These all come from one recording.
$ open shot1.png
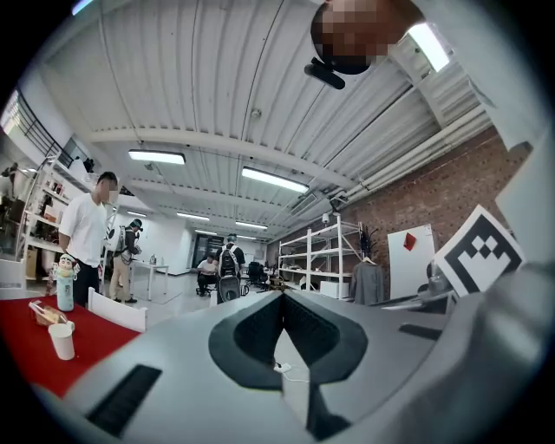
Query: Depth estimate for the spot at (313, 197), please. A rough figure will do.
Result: That's 9 feet.
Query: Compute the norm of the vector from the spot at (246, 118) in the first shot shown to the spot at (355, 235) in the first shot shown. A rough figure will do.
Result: Roughly 9 feet.
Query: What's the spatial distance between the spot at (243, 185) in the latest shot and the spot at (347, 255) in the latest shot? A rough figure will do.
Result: approx 9 feet
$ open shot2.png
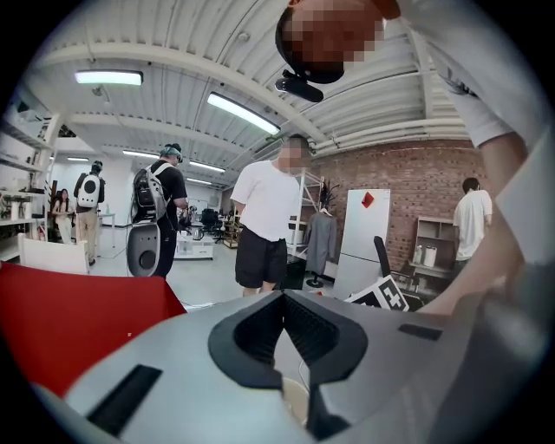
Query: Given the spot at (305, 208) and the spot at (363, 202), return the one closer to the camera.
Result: The spot at (363, 202) is nearer.
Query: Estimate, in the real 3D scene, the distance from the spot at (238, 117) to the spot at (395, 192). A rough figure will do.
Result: It's about 10 feet.
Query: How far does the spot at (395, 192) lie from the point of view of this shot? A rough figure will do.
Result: I'd estimate 5 feet.
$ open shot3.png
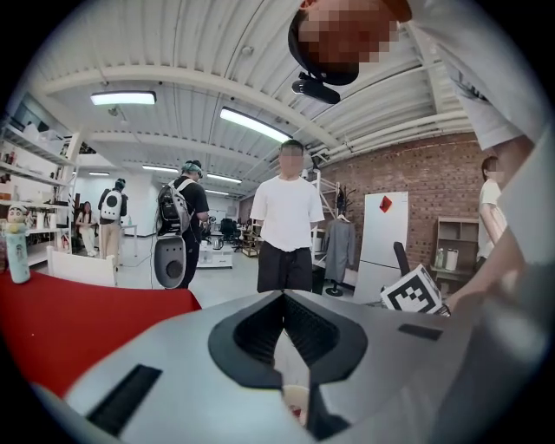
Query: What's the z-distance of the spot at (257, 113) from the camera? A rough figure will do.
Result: Looks like 6 feet.
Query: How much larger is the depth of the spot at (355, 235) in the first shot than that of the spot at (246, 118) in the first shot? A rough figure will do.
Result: Just about 3 feet.
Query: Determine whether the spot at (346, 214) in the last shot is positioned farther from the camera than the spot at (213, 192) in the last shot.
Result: no
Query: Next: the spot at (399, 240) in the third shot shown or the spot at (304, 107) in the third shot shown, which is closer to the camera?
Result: The spot at (399, 240) in the third shot shown is closer to the camera.
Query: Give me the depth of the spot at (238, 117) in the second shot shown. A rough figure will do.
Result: Depth: 7 feet.
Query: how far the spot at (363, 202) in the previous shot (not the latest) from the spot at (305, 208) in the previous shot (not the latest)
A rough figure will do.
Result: 5 feet
